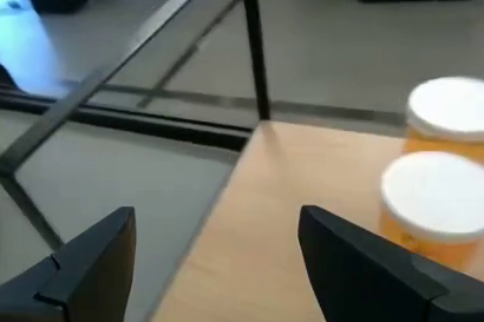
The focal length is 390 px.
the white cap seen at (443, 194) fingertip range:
104 mm
